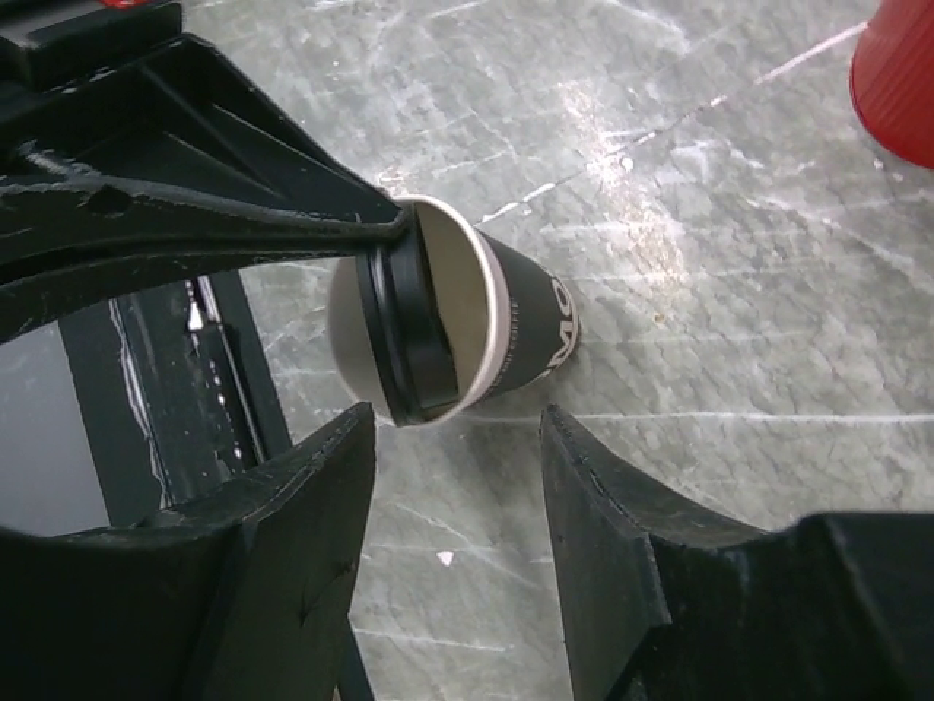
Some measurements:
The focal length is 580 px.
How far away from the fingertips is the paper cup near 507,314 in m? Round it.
0.06 m

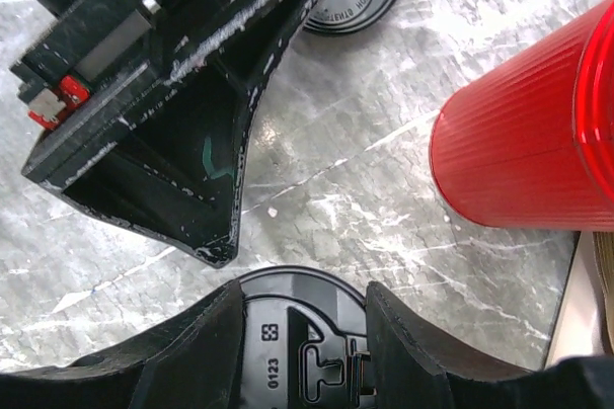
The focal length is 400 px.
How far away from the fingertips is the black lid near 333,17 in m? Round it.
0.19 m

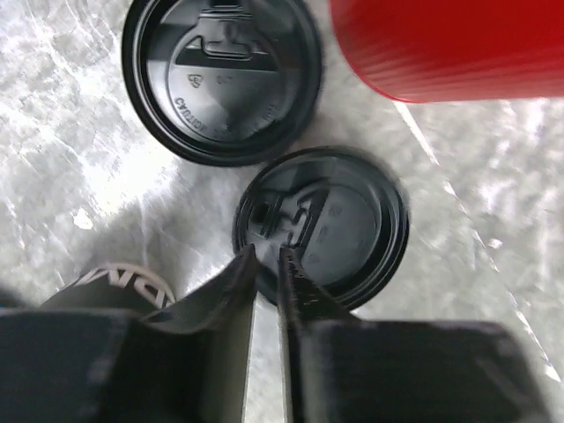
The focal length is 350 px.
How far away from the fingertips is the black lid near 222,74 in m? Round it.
0.09 m

